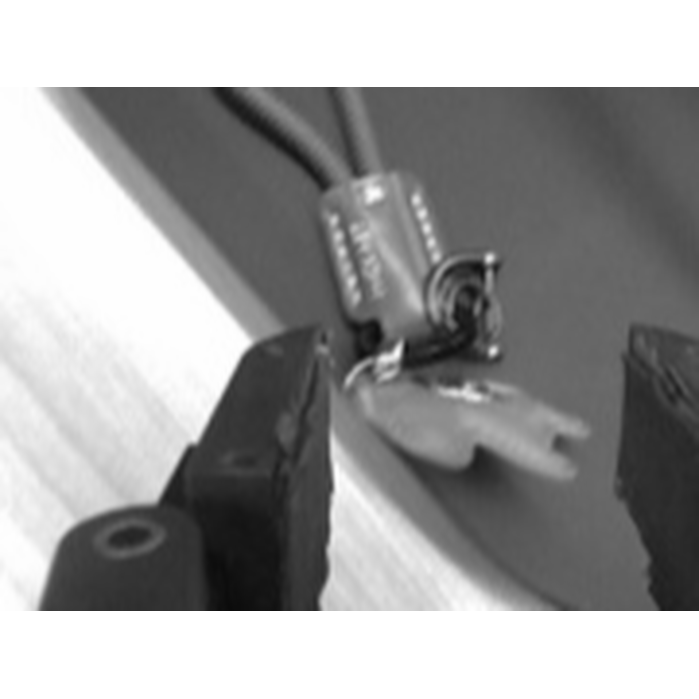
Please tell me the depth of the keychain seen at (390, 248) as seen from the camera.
195 mm
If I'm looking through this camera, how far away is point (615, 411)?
195 mm
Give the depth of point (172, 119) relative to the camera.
213 mm
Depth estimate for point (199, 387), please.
200 mm
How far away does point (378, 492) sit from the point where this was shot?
194 mm
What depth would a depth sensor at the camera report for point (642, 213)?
203 mm
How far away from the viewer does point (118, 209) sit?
209 mm
